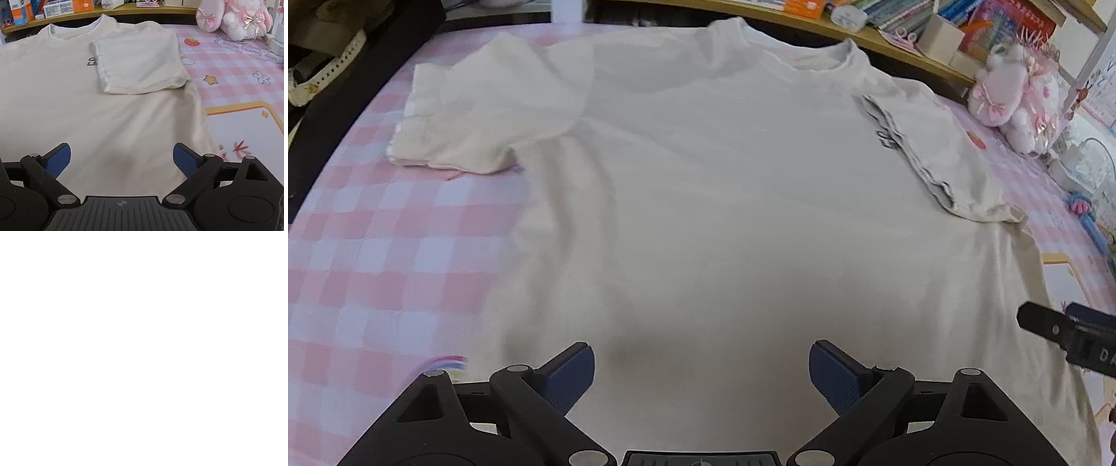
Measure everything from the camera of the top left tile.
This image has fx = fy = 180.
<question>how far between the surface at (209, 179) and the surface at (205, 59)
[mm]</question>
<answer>321 mm</answer>
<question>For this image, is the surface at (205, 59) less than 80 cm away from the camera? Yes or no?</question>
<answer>yes</answer>
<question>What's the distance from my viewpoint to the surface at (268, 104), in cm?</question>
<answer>26.5 cm</answer>
